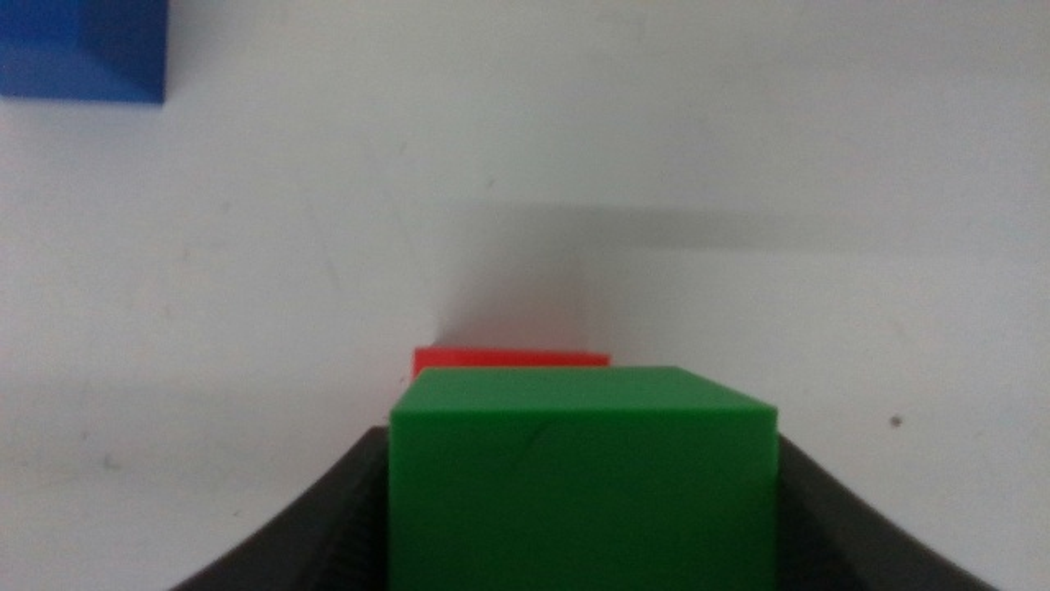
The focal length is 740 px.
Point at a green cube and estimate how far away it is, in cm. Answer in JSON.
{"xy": [584, 476], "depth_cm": 10.1}
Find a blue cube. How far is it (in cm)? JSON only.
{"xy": [82, 46], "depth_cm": 18.1}
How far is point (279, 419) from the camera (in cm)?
23.2
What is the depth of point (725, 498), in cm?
10.2
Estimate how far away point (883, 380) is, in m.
0.24
